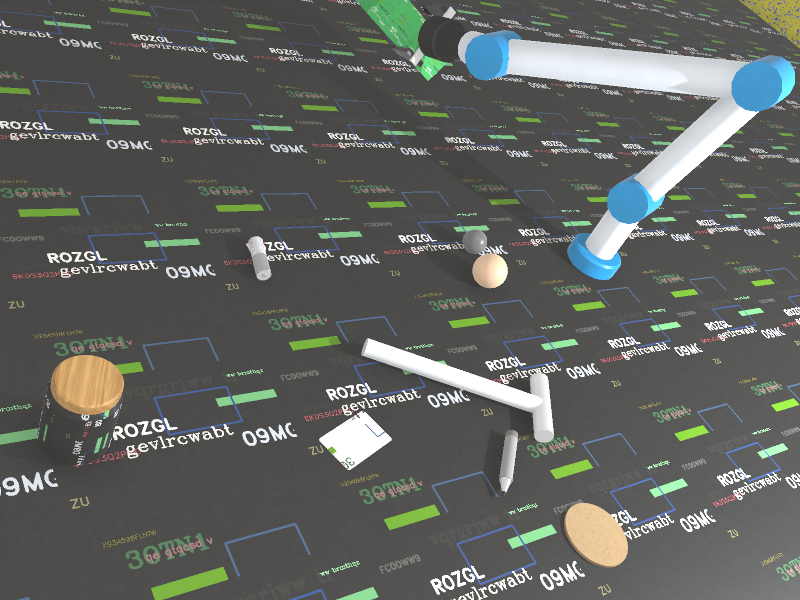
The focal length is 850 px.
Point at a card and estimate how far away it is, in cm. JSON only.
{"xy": [355, 440], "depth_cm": 105.2}
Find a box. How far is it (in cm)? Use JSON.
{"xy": [401, 28], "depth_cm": 160.8}
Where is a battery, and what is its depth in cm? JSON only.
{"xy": [259, 258], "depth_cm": 119.6}
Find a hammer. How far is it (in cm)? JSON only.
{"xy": [474, 384], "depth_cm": 118.1}
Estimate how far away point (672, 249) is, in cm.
175.3
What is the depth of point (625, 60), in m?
1.348
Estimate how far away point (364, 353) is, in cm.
115.1
